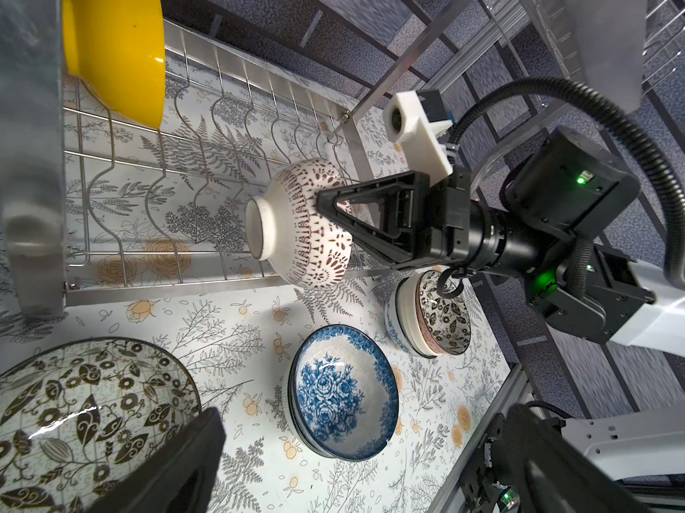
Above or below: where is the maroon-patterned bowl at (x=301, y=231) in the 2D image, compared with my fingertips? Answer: above
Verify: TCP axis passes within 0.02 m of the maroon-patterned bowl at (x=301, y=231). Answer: no
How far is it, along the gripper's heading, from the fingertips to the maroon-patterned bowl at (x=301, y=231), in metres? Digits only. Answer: 0.139
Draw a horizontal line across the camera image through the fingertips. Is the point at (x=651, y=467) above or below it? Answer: below
